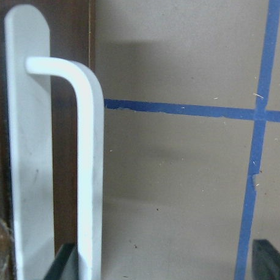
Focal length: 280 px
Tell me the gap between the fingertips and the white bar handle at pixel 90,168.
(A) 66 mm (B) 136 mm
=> A
